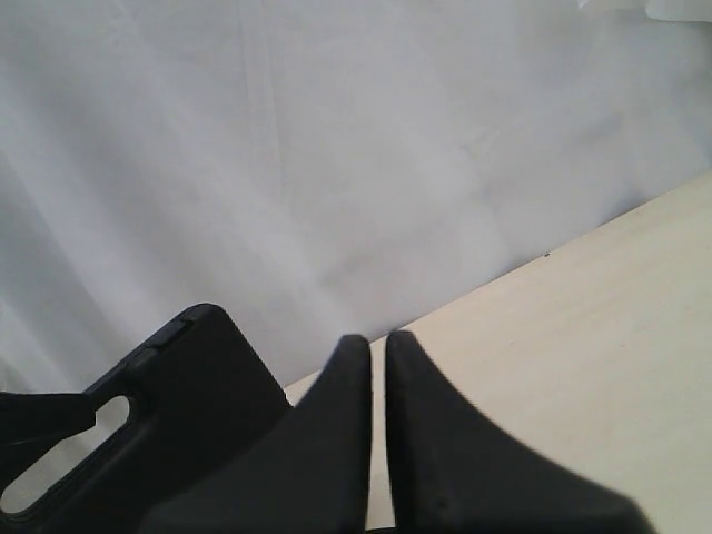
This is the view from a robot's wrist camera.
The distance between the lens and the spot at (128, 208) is 70.6cm.
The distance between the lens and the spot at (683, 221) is 62.4cm.
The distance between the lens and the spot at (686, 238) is 58.7cm.
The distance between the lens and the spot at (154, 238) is 72.0cm.
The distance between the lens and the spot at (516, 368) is 53.7cm.
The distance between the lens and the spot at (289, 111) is 67.2cm.
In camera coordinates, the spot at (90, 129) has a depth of 67.5cm.
